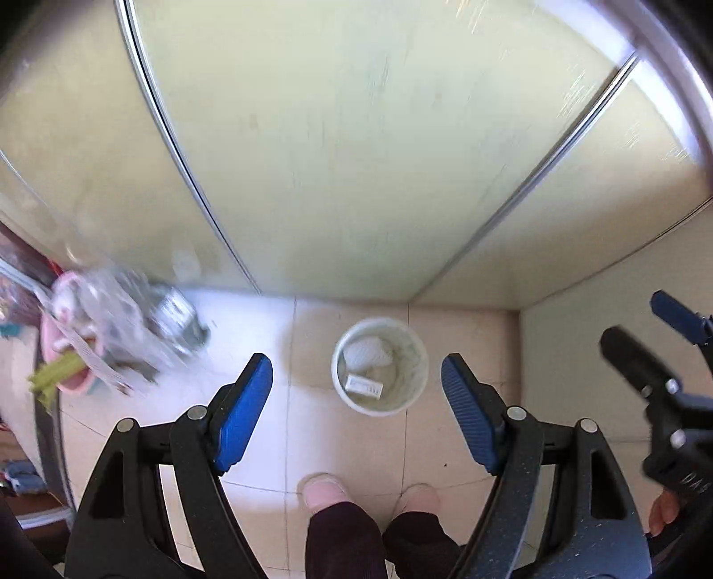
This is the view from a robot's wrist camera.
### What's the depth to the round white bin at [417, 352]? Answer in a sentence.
It's about 50.3 cm away.

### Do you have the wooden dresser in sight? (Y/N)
N.

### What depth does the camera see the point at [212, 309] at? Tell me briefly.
About 60.2 cm from the camera.

